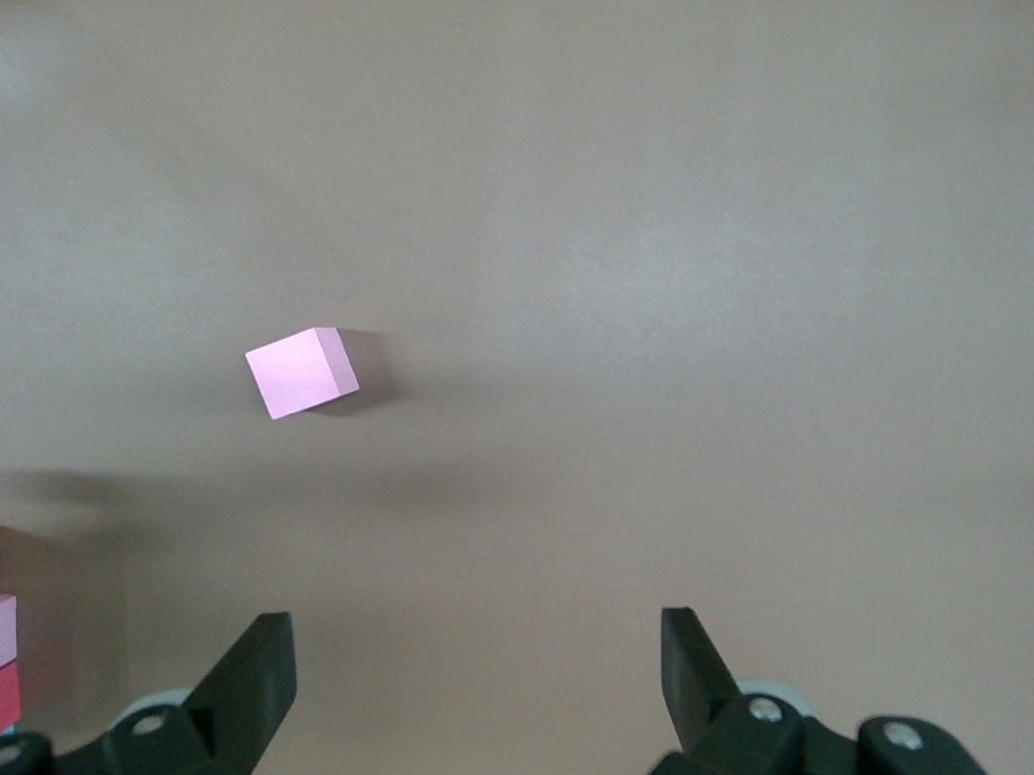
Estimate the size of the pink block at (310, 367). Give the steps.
Real size ≈ 7.7 cm
Edge pixels: (259, 387), (347, 354)
Size in pixels = √((347 − 259)² + (387 − 354)²) = 94 px
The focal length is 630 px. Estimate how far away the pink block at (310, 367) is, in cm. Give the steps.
Depth = focal length × real size ÷ size in pixels = 630 × 7.7 ÷ 94 = 51.6 cm
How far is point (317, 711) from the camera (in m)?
0.599
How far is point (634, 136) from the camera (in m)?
0.535
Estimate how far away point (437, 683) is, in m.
0.592
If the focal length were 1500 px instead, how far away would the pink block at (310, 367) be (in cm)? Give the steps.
Depth = focal length × real size ÷ size in pixels = 1500 × 7.7 ÷ 94 = 122.9 cm
